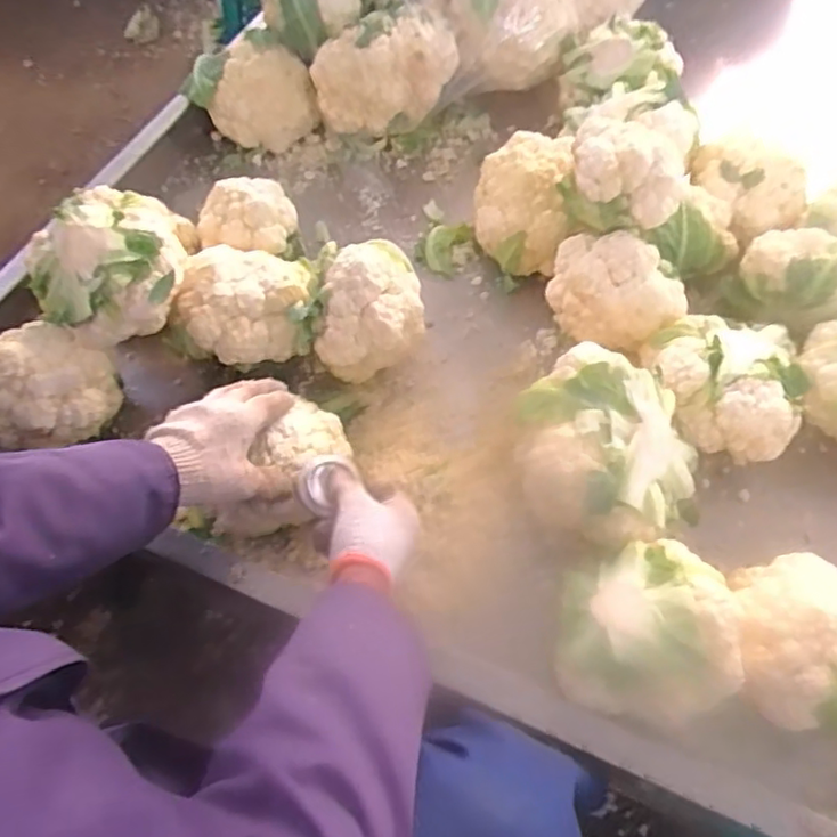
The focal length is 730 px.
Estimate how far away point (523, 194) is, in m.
0.873
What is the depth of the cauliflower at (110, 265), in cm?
76.6
